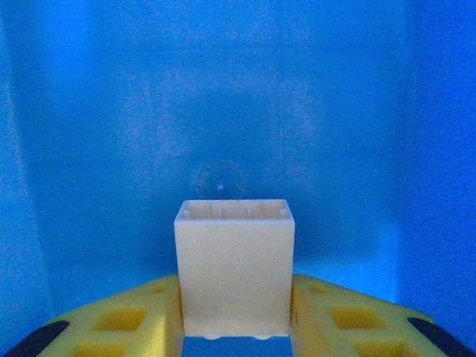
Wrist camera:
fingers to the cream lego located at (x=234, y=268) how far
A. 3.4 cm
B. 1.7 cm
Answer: B
